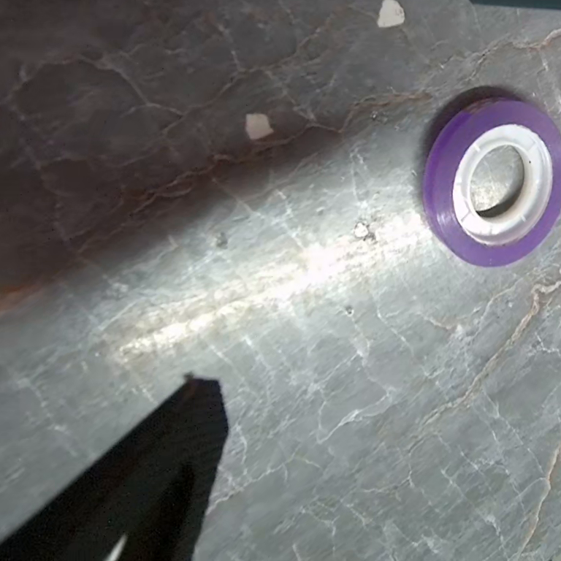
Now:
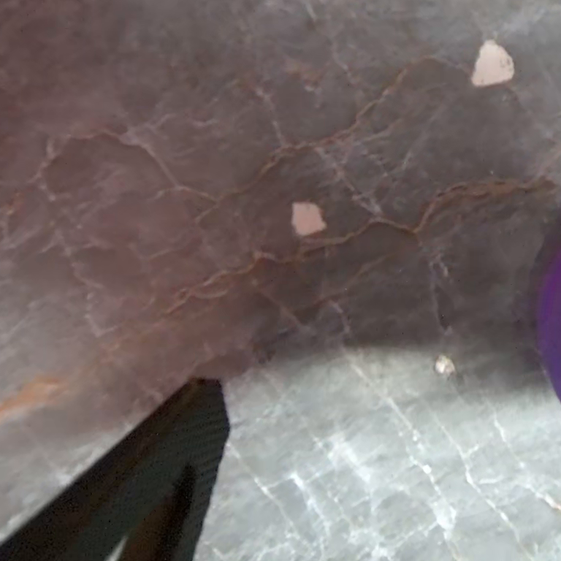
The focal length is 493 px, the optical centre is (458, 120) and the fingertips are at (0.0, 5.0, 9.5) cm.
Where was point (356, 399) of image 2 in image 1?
[295, 266]
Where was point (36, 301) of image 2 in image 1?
[1, 214]
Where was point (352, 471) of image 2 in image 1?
[292, 324]
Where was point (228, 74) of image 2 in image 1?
[194, 13]
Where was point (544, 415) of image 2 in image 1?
[428, 258]
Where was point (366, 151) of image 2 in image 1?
[304, 73]
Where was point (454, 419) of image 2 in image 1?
[367, 271]
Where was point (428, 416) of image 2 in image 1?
[349, 271]
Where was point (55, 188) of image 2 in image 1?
[27, 109]
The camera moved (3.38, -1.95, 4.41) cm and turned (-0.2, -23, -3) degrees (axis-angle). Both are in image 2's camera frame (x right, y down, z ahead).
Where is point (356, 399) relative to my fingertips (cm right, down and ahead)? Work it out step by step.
In image 1: (295, 266)
Lens distortion: small
Corrected for the turn = (295, 266) rotated by (0.2, 23, 3) degrees = (492, 254)
Parallax in y = 254 - 399 = -145 px
Pixels from centre = 254 - 120 = 134 px
Depth = (focal length · move down - pixels from centre · move ahead) / parallax = (493 · (-1.95) - 134 · 4.41) / (-145) = (-961.35 - 590.94) / (-145) = -1552.29 / (-145) = 10.7 cm
Right of the camera ≈ -2.2 cm
Down from the camera ≈ 5.7 cm
Offset = (right, down, depth) - fingertips = (-2.2, 5.7, 10.7) - (0.0, 5.0, 9.5) = (-2.2, 0.7, 1.2) cm
Between the fingers? maybe
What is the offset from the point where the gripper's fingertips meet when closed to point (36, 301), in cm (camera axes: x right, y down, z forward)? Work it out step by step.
In image 1: (1, 214)
Lens distortion: small
Corrected for the turn = (1, 214) rotated by (0.2, 23, 3) degrees = (277, 177)
Parallax in x = 277 - 36 = 241 px
Pixels from centre = 277 - 458 = -181 px
Depth = (focal length · move right - pixels from centre · move ahead) / parallax = (493 · 3.38 - (-181) · 4.41) / 241 = (1666.34 - (-798.21)) / 241 = 2464.55 / 241 = 10.2 cm
Right of the camera ≈ -8.8 cm
Down from the camera ≈ 3.5 cm
Offset = (right, down, depth) - fingertips = (-8.8, 3.5, 10.2) - (0.0, 5.0, 9.5) = (-8.8, -1.5, 0.7) cm
Between the fingers? no
